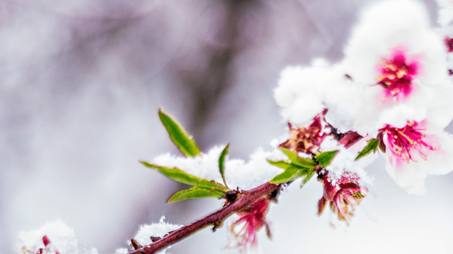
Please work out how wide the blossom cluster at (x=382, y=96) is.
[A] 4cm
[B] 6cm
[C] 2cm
[B]
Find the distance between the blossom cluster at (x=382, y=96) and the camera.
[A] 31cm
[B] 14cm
[B]
